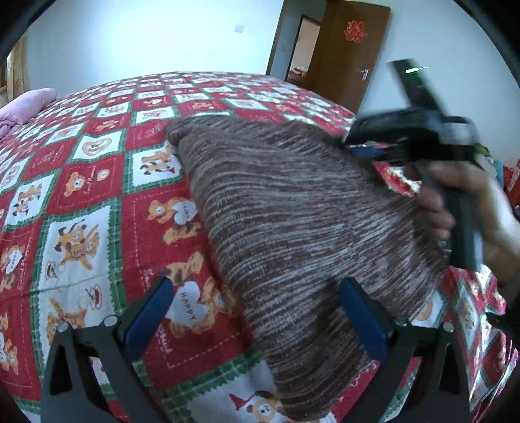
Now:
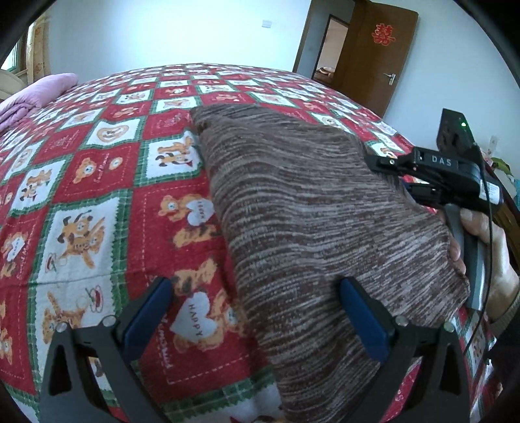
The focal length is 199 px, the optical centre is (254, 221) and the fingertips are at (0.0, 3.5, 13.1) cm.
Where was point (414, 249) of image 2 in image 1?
[386, 229]
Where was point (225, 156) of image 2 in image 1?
[199, 161]
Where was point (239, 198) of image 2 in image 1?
[211, 195]
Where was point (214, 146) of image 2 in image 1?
[189, 153]
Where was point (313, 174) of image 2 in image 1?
[283, 167]
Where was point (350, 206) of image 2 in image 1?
[320, 194]
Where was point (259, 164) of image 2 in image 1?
[228, 163]
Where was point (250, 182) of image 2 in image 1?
[220, 180]
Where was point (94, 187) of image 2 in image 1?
[85, 198]
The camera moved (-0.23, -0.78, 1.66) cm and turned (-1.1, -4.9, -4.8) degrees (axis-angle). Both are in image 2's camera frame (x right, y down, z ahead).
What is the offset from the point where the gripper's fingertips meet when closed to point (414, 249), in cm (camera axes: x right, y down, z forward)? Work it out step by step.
In image 1: (386, 229)
Lens distortion: too large to triangulate
Depth by eye ≈ 13.3 cm
Right of the camera ≈ 14.3 cm
Down from the camera ≈ 2.5 cm
Offset = (right, down, depth) - fingertips = (14.3, 2.5, 13.3) - (0.0, 3.5, 13.1) = (14.3, -1.0, 0.2) cm
If I closed now, would that point be between the fingertips? no
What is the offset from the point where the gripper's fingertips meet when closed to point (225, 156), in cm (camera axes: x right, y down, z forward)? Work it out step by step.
In image 1: (199, 161)
Lens distortion: small
Without the rotation = (199, 161) rotated by (1.1, 4.9, 4.8) degrees = (222, 154)
Disparity in x = 222 - 225 = -3 px, too small to triangulate
Depth by eye ≈ 13.4 cm
Right of the camera = (x - centre x) · depth / focal length = (225 - 254) · 13.4 / 199 = -2.0 cm
Down from the camera = (y - centre y) · depth / focal length = (156 - 221) · 13.4 / 199 = -4.4 cm
Offset = (right, down, depth) - fingertips = (-2.0, -4.4, 13.4) - (0.0, 3.5, 13.1) = (-2.0, -7.9, 0.3) cm
If I closed now, would that point be between the fingertips? no
